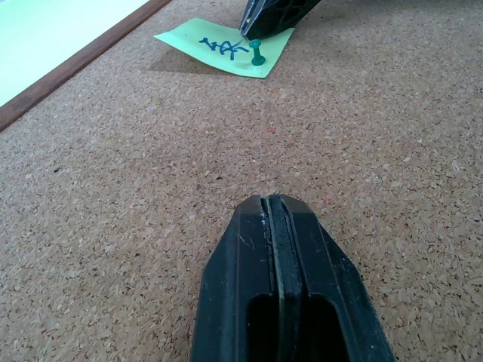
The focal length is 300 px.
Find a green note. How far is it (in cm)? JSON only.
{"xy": [219, 45], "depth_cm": 18.8}
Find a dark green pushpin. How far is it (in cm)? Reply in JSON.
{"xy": [257, 60], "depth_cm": 17.2}
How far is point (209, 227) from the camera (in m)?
0.11
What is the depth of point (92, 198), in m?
0.12
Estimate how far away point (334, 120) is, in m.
0.14
